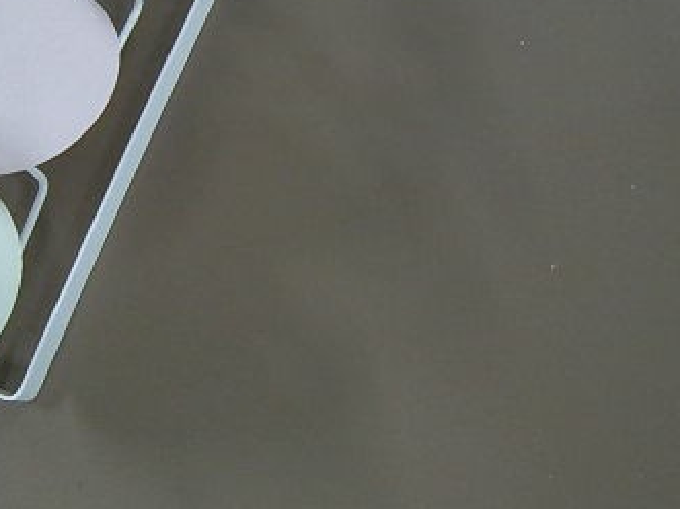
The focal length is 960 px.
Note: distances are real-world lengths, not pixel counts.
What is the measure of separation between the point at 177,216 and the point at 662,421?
212 millimetres

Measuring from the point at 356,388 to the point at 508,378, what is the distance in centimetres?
6.0

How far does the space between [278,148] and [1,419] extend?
0.155m

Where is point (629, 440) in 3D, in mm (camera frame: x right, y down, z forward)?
(111, 72, 362)

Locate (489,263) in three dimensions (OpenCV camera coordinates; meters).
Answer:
(0.060, 0.004, 0.382)

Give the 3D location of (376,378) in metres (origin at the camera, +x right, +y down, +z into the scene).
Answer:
(0.015, 0.049, 0.381)

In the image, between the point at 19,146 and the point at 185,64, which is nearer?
the point at 19,146

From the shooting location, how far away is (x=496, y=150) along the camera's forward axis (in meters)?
0.389

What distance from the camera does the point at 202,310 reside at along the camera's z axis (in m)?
0.396

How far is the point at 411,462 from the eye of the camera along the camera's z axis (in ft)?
1.223

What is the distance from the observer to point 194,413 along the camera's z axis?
38.9cm

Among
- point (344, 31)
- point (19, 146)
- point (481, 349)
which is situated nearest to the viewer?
point (19, 146)

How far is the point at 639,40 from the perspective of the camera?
38.8cm

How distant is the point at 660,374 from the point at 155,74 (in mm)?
244

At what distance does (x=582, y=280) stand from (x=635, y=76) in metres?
0.089

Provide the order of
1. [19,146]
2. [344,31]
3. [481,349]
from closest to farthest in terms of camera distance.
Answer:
[19,146] → [481,349] → [344,31]

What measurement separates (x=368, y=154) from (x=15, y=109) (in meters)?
0.147

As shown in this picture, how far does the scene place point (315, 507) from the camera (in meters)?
0.376

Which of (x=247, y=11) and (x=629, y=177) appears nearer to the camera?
(x=629, y=177)

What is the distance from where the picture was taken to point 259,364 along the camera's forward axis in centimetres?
38.9

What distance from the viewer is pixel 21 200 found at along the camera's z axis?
1.361 ft

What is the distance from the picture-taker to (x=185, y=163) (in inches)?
16.09
